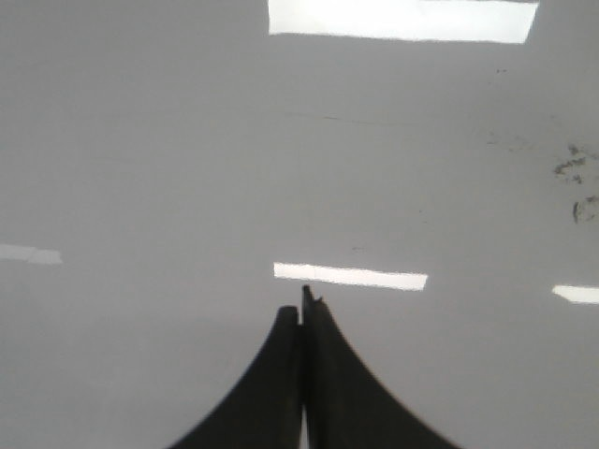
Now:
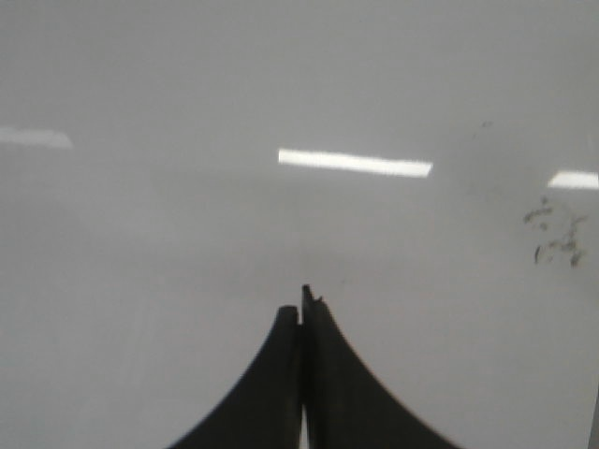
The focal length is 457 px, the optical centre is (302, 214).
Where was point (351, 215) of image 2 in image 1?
[359, 172]
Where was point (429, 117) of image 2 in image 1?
[437, 71]
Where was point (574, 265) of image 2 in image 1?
out of view
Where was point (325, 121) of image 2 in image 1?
[328, 76]
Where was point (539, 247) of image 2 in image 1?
[576, 204]
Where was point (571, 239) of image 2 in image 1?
out of view
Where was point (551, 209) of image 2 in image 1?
[584, 159]
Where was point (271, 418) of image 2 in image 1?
on the gripper
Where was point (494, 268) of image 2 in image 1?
[528, 229]
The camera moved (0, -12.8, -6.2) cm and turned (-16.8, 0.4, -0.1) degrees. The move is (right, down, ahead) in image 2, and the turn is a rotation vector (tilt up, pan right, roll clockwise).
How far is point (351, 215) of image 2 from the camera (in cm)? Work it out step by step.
In image 1: (359, 172)
Lens distortion: small
Corrected for the turn = (359, 172) rotated by (16.8, -0.4, 0.1) degrees = (360, 29)
Disparity in y = 29 − 215 = -186 px
Pixels from centre = 29 − 214 = -185 px
Depth = (focal length × move down − pixels from centre × move ahead) ÷ disparity = (457 × (-12.8) − (-185) × (-6.2)) ÷ (-186) = (-5849.6 − 1147) ÷ (-186) = -6996.6 ÷ (-186) = 37.6 cm
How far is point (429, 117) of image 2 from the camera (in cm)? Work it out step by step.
In image 1: (437, 71)
Lens distortion: small
Corrected for the turn = (437, 71) rotated by (16.8, -0.4, 0.1) degrees = (454, -95)
Disparity in y = -95 − 117 = -212 px
Pixels from centre = -95 − 214 = -309 px
Depth = (focal length × move down − pixels from centre × move ahead) ÷ disparity = (457 × (-12.8) − (-309) × (-6.2)) ÷ (-212) = (-5849.6 − 1915.8) ÷ (-212) = -7765.4 ÷ (-212) = 36.6 cm
